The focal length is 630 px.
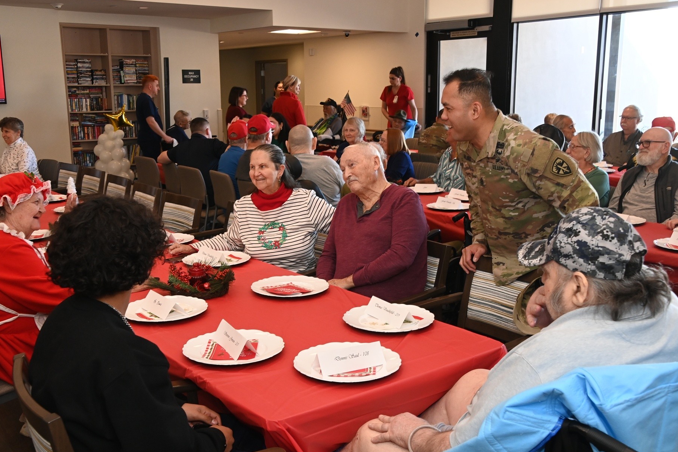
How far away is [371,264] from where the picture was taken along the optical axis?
3.01 meters

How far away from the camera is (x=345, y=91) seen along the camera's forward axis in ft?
42.5

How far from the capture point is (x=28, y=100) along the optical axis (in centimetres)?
928

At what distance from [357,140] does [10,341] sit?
4.40 m

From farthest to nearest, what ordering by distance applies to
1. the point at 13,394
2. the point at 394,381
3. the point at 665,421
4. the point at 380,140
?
the point at 380,140 > the point at 13,394 > the point at 394,381 > the point at 665,421

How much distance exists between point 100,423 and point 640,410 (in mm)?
1177

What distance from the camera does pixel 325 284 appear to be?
2.74 meters

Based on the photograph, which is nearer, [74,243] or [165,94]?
[74,243]

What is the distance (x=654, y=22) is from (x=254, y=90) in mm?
12008

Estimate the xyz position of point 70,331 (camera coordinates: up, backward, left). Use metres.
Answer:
(-0.25, -1.49, 0.64)

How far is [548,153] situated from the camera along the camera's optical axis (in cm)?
261

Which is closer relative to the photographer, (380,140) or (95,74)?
(380,140)

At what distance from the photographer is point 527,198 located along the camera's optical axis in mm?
2764

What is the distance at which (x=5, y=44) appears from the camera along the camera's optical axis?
895cm

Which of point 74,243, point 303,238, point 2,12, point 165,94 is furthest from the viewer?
point 165,94

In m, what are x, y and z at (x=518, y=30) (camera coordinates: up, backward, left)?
(3.13, -10.05, -2.86)

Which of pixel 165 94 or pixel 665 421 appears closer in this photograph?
pixel 665 421

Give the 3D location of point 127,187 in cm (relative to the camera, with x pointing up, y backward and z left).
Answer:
(32, -524, 177)

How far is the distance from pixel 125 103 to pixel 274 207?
25.6 feet

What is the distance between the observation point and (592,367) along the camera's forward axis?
4.20ft

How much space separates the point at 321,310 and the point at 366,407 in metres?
0.70

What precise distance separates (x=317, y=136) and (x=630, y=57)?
450 centimetres

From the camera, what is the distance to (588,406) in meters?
1.27
